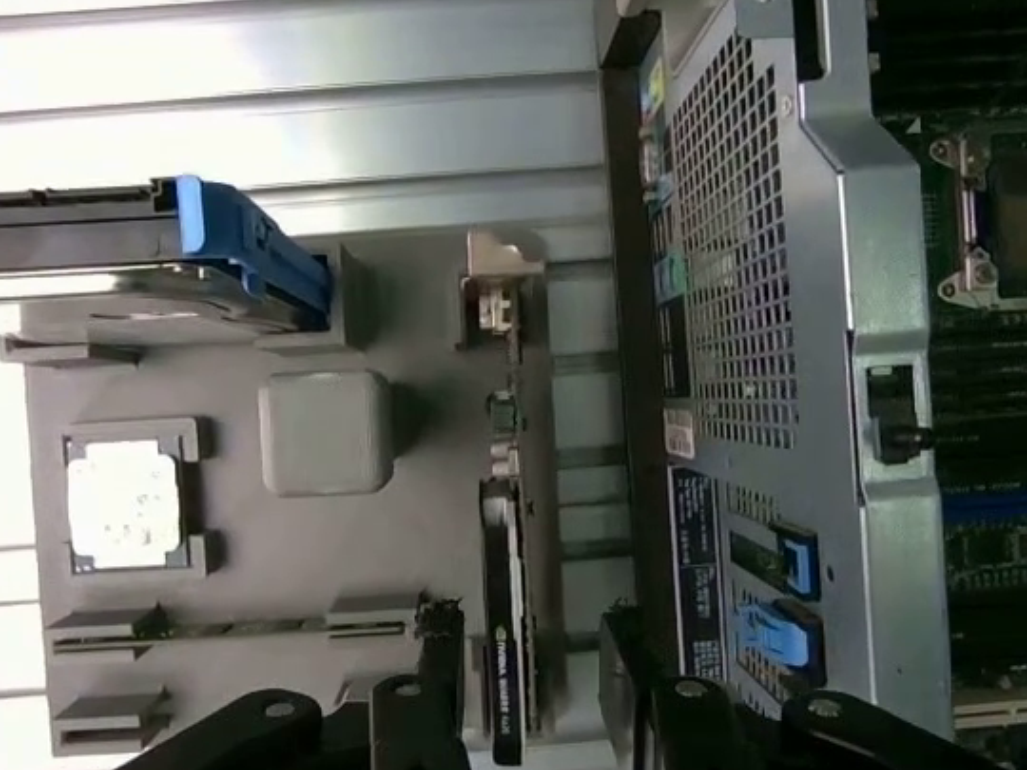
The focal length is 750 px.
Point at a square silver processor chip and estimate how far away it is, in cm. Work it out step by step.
Pixel: (124, 497)
Edge pixels: (121, 441), (128, 566)
Apparent size = sqrt((128 - 121)^2 + (566 - 441)^2) = 125 px
Physical size: about 5.0 cm
Depth = focal length * physical size / apparent size = 750 * 5.0 / 125 = 30.0 cm
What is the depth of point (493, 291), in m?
0.23
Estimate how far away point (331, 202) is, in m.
0.32
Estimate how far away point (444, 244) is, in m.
0.31
